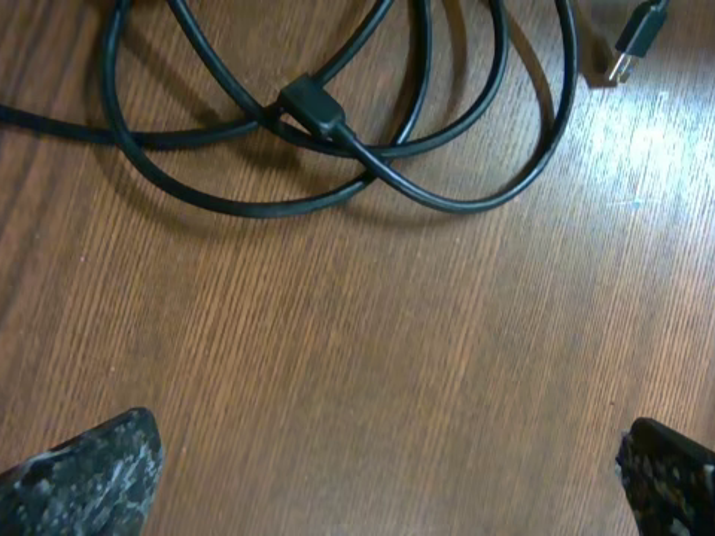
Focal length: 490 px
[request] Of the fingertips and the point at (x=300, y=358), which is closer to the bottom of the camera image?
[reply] the fingertips
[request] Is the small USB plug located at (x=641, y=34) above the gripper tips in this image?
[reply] yes
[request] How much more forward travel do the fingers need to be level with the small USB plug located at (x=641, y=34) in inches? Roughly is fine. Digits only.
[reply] 7
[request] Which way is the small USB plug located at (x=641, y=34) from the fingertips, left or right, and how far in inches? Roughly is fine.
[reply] right by 4
